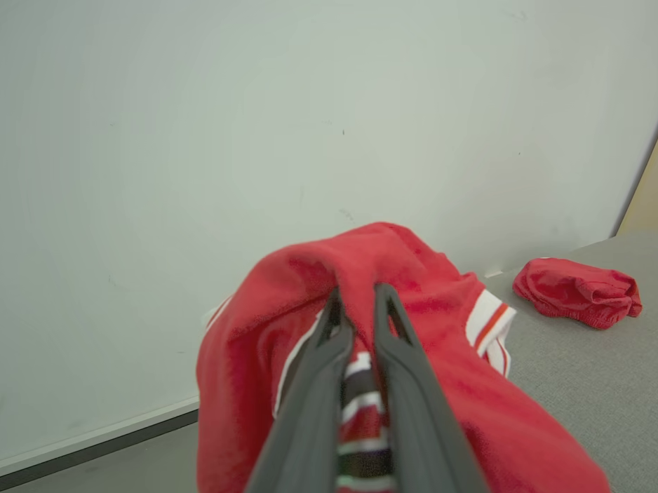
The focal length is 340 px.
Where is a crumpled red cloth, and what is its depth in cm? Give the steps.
Position in the image: (576, 292)
Edge pixels: (516, 277), (641, 308)
Apparent size = √((641 - 516)² + (308 - 277)²) = 129 px
True size ≈ 21.0 cm
Depth = focal length · true size / apparent size = 340 · 21.0 / 129 = 55.3 cm
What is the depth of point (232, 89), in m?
0.521
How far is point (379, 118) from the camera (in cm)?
67.2
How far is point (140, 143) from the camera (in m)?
0.488
